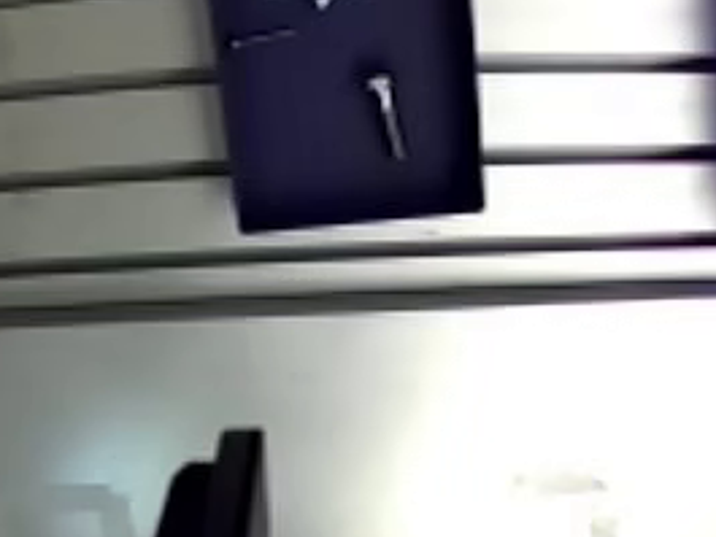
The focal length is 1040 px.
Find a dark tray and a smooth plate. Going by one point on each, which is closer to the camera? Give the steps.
Dark tray: at (282, 149), depth ≈ 52.8 cm
Smooth plate: at (549, 406), depth ≈ 58.3 cm
Compare the depths: 52.8 < 58.3
Answer: dark tray
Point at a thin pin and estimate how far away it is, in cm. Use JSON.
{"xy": [268, 36], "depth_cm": 50.1}
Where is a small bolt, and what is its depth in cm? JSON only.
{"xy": [385, 103], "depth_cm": 50.6}
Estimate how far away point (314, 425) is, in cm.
58.8
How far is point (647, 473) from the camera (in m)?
0.601
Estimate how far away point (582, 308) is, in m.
0.560
